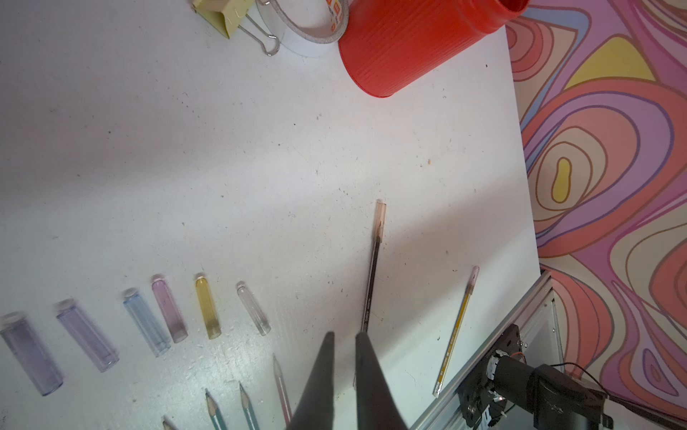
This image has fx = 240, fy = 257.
What's the range from the camera to the spot at (416, 228)?

13.4 inches

What's the range from the camera to the spot at (466, 342)?

15.9 inches

What's the range from the camera to the spot at (175, 186)?

7.6 inches

What's the range from the camera to the spot at (284, 222)?

9.5 inches

What's the range from the camera to the spot at (370, 139)?

11.8 inches

